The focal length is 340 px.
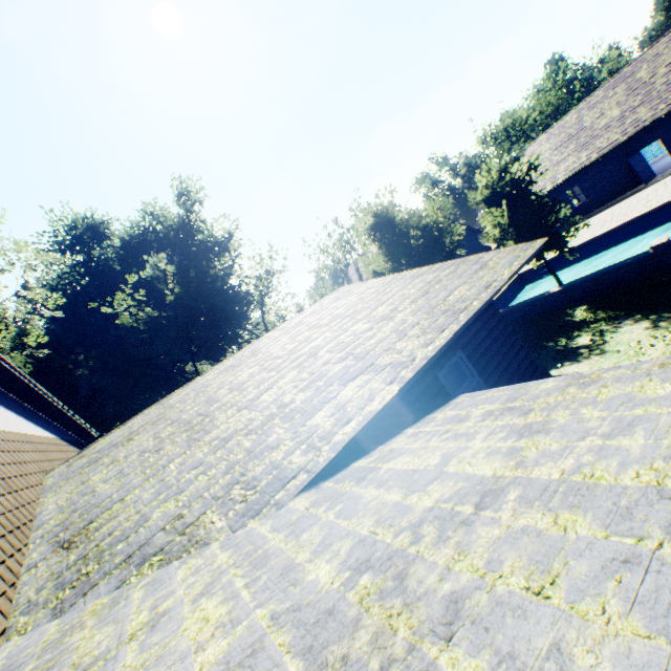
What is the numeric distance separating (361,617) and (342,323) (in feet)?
24.1

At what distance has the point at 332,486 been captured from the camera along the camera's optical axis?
335 cm

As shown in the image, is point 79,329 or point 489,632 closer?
point 489,632

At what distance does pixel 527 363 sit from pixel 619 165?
26.2 metres

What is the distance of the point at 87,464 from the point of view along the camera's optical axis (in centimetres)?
730

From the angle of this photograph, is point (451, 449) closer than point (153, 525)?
Yes

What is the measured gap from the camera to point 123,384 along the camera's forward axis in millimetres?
37438

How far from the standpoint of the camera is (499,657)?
3.59 feet

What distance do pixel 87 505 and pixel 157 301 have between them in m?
38.4

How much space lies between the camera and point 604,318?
34.1 ft

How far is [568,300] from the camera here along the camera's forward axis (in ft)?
42.5

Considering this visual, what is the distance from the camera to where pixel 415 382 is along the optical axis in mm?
6820

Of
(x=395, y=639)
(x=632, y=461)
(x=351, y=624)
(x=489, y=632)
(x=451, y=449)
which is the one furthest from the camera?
(x=451, y=449)

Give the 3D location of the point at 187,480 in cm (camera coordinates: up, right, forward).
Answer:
(-207, -211, 478)

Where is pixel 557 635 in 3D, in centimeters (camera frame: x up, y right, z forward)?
(-96, 71, 108)

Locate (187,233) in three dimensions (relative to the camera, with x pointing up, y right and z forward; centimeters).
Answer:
(1398, -2029, 4588)

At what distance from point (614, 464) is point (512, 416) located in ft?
4.03

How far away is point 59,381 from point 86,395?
3768mm

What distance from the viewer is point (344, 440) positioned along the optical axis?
400 cm

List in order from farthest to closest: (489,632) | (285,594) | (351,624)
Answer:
(285,594)
(351,624)
(489,632)

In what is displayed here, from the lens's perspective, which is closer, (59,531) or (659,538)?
(659,538)

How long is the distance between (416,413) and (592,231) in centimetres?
2398

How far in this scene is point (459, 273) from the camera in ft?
27.0
